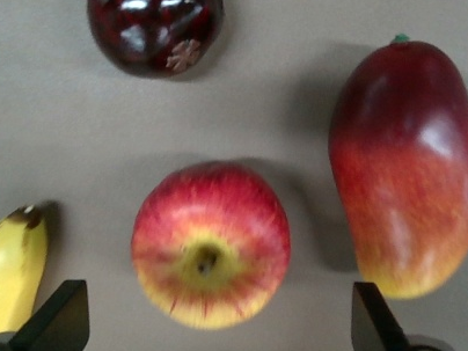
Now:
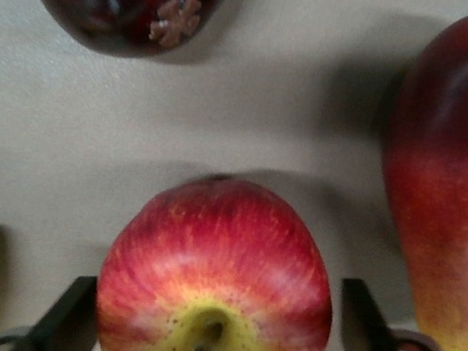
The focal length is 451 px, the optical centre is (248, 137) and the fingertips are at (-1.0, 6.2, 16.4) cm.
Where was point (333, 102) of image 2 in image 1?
[295, 107]
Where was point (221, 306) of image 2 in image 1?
[214, 237]
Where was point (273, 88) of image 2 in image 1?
[253, 98]
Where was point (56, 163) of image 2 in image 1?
[97, 155]
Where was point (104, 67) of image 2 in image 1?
[132, 85]
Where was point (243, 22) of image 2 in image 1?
[231, 51]
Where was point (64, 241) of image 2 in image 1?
[102, 212]
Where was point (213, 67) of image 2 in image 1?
[210, 84]
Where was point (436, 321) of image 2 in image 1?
[366, 257]
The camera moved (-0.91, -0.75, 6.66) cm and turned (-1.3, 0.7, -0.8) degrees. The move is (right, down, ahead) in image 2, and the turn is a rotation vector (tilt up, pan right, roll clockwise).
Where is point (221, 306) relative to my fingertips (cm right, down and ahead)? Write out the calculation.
Match in image 1: (214, 237)
Lens distortion: small
Without the rotation = (214, 237) rotated by (1.3, -0.7, 0.8) degrees = (207, 226)
Disparity in y = 226 - 306 = -80 px
Pixels from centre = 226 - 137 = 89 px
Depth = (focal length * move down - pixels from centre * move ahead) / disparity = (451 * (-0.75) - 89 * 6.66) / (-80) = (-338.25 - 592.74) / (-80) = -930.99 / (-80) = 11.6 cm
Right of the camera = (x - centre x) * depth / focal length = (221 - 248) * 11.6 / 451 = -0.7 cm
Down from the camera = (y - centre y) * depth / focal length = (306 - 137) * 11.6 / 451 = 4.3 cm
Offset = (right, down, depth) - fingertips = (-0.7, 4.3, 11.6) - (-1.0, 6.2, 16.4) = (0.3, -1.9, -4.8) cm
Is that point where the fingertips would close? no
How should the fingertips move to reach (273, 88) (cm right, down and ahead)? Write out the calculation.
Match in image 1: (253, 98)
Lens distortion: small
Without the rotation = (253, 98) rotated by (1.3, -0.7, 0.8) degrees = (248, 88)
Disparity in x = 248 - 273 = -25 px
Pixels from centre = 248 - 248 = 0 px
Depth = (focal length * move right - pixels from centre * move ahead) / disparity = (451 * (-0.91) - 0 * 6.66) / (-25) = (-410.41 - 0) / (-25) = -410.41 / (-25) = 16.4 cm
Right of the camera = (x - centre x) * depth / focal length = (273 - 248) * 16.4 / 451 = 0.9 cm
Down from the camera = (y - centre y) * depth / focal length = (88 - 137) * 16.4 / 451 = -1.8 cm
Offset = (right, down, depth) - fingertips = (0.9, -1.8, 16.4) - (-1.0, 6.2, 16.4) = (1.9, -8.0, 0.0) cm
Is that point where the fingertips would close? no
